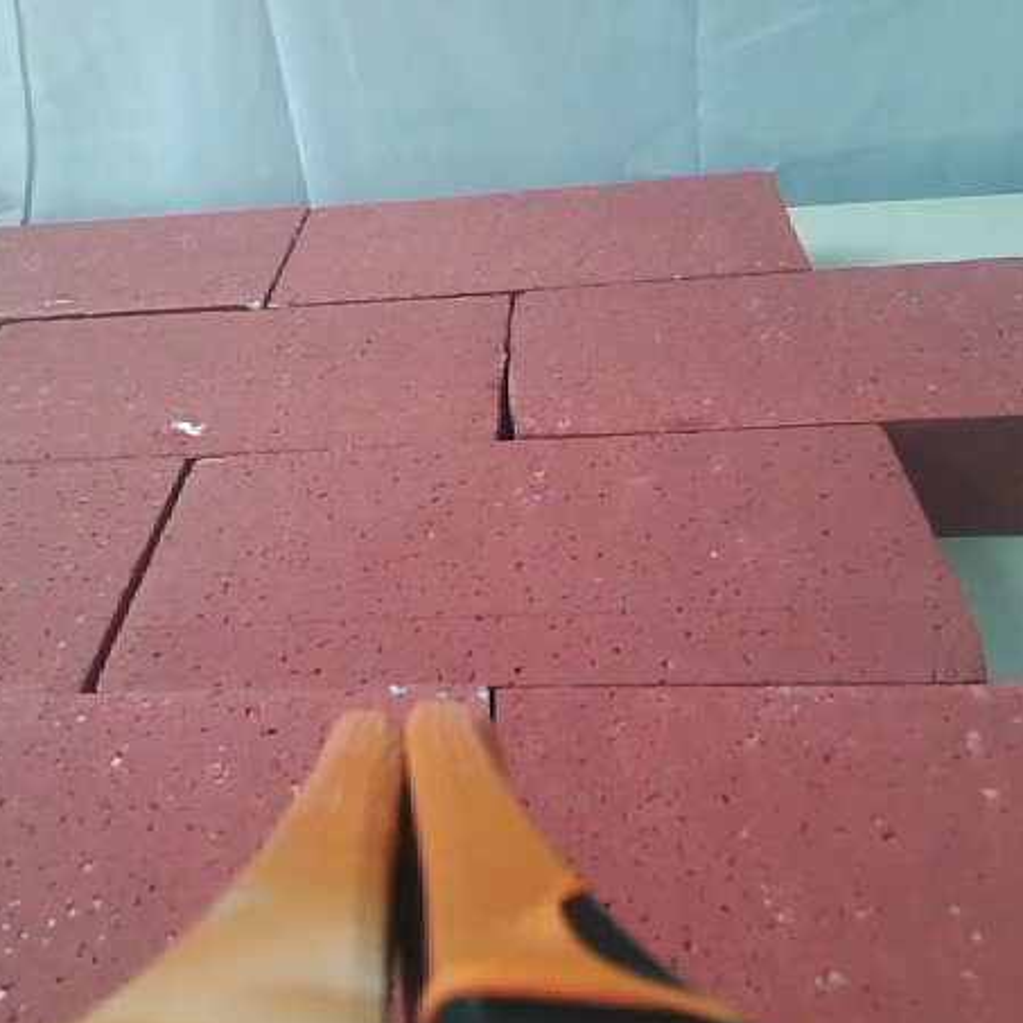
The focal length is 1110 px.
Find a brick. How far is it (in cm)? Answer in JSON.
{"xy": [692, 226], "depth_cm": 51.6}
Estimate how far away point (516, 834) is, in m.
0.09
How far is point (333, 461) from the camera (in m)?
0.39
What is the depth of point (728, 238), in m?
0.50
